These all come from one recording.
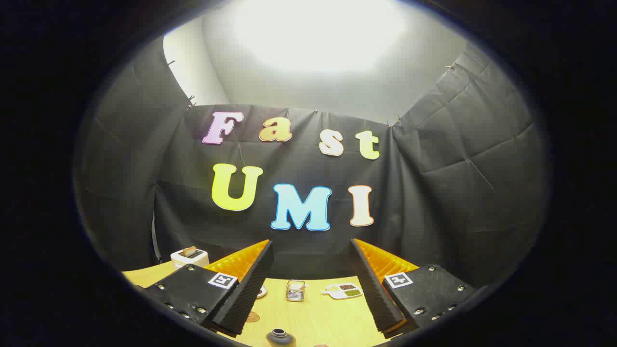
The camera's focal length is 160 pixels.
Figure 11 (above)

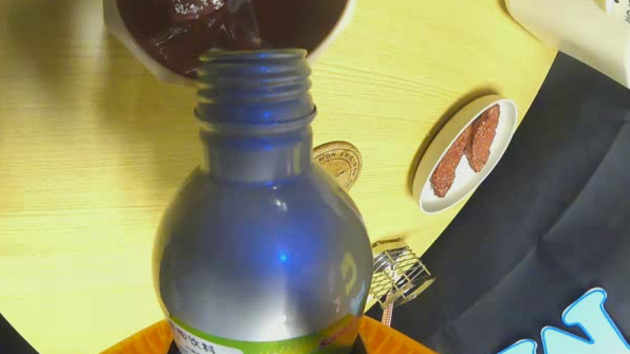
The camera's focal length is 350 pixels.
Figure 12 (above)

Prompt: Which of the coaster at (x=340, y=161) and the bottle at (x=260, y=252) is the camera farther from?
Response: coaster

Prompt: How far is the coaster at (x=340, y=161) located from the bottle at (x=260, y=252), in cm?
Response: 27

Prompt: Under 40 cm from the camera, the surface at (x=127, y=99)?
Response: Yes.

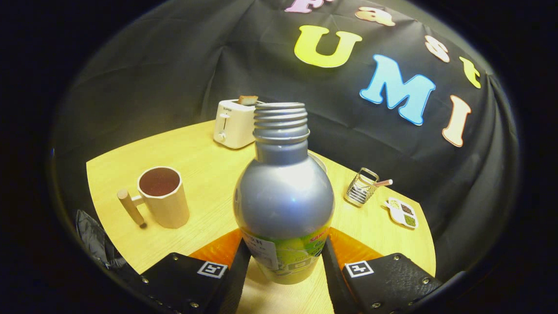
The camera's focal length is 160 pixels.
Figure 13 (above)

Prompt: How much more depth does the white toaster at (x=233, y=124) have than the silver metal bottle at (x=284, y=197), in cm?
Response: 43

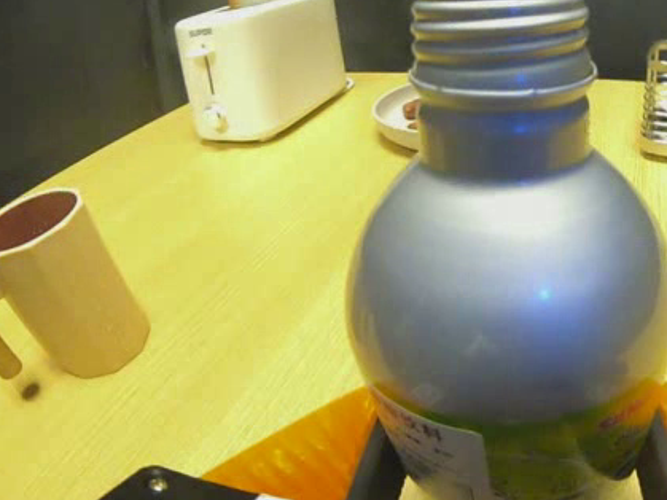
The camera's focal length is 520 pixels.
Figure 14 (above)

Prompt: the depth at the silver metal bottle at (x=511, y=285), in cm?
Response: 7

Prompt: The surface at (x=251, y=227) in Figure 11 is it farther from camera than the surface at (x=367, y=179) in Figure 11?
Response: No.

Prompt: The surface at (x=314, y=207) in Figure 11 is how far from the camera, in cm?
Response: 86

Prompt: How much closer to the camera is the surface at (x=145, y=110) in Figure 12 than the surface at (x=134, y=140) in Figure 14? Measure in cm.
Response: 54

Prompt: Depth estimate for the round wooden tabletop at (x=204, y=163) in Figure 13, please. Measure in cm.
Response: 45

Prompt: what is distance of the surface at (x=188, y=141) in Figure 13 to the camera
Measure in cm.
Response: 55

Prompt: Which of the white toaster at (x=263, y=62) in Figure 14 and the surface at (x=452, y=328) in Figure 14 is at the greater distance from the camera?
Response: white toaster at (x=263, y=62) in Figure 14

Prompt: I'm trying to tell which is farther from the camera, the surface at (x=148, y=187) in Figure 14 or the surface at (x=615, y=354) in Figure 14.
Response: surface at (x=148, y=187) in Figure 14

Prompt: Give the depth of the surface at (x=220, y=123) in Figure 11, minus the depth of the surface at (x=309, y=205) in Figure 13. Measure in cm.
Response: 96

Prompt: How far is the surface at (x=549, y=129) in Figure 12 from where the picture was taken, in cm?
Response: 55

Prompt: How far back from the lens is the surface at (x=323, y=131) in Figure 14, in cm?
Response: 59

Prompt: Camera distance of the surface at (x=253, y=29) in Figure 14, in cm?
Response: 53

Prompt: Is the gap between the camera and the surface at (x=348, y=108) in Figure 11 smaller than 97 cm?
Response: No.

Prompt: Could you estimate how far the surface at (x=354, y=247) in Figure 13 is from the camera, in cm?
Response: 9

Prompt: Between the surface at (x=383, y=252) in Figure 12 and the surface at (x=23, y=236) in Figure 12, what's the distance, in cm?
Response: 46

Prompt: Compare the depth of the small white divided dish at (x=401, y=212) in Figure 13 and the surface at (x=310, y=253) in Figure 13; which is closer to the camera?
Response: surface at (x=310, y=253) in Figure 13

